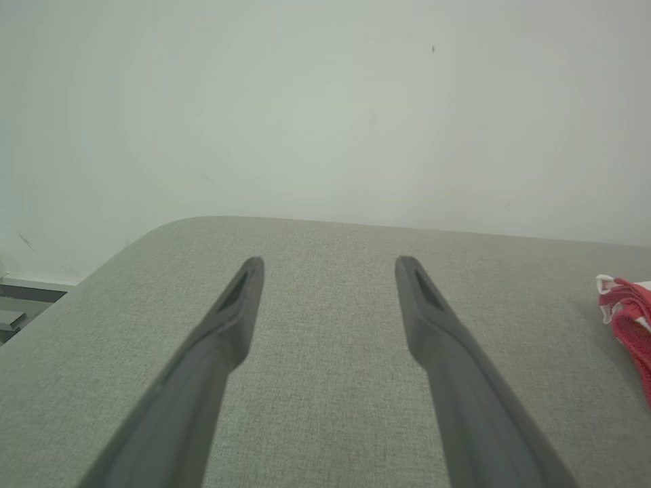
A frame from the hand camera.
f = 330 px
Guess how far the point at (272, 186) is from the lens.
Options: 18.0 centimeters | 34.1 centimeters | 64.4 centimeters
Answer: 64.4 centimeters
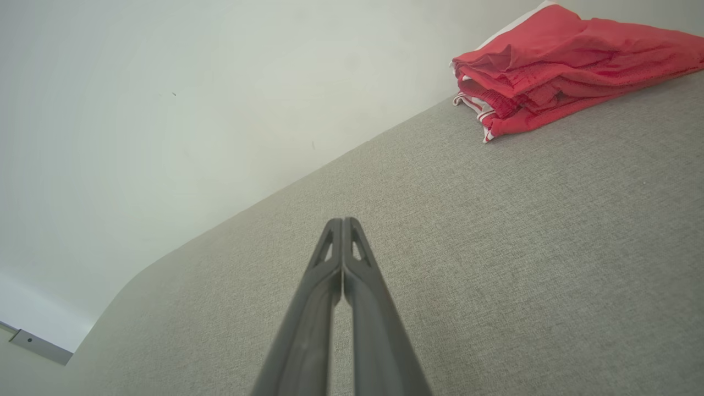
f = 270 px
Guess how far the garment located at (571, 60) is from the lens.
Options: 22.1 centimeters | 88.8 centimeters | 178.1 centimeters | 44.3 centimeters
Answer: 22.1 centimeters
